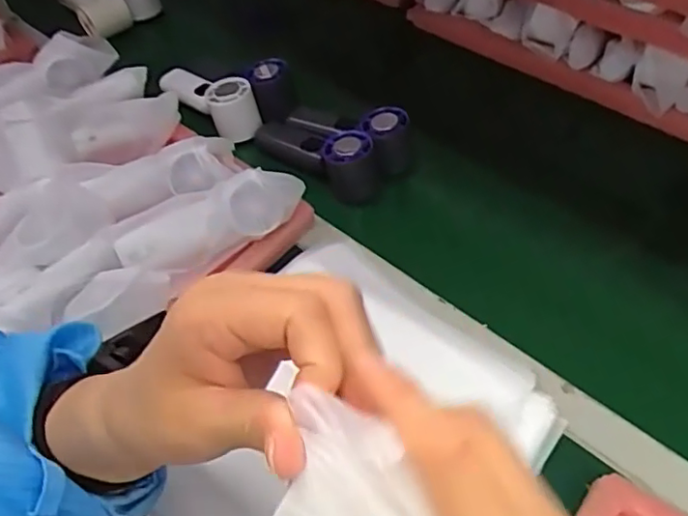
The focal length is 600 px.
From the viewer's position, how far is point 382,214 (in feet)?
2.405

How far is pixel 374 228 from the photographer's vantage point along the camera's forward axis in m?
0.755

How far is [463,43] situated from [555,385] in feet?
1.549

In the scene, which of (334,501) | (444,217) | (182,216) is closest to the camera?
(334,501)

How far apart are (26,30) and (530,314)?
79.7cm

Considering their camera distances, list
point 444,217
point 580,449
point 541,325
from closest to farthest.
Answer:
point 580,449 < point 444,217 < point 541,325

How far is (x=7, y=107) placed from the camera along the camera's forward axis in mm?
612

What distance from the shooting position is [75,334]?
0.370 meters

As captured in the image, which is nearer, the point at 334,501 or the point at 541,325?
the point at 334,501

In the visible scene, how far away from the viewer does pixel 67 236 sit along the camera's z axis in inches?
20.60

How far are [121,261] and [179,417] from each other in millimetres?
342

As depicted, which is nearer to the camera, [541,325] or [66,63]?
[66,63]

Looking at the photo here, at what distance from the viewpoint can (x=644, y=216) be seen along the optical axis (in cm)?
76.9

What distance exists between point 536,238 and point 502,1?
0.323 metres

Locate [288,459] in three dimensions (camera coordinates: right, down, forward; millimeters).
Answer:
(-17, 61, 181)

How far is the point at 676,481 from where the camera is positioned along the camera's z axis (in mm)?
459

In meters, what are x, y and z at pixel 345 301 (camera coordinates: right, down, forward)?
(0.001, 0.015, 0.207)

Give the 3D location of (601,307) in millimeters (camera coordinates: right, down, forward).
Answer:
(358, 69, 833)

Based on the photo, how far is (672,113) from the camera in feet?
2.236

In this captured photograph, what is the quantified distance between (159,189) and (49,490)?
320 millimetres

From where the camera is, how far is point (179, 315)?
0.683 ft

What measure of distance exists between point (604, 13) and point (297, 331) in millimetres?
680

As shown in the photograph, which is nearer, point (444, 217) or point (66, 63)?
point (66, 63)
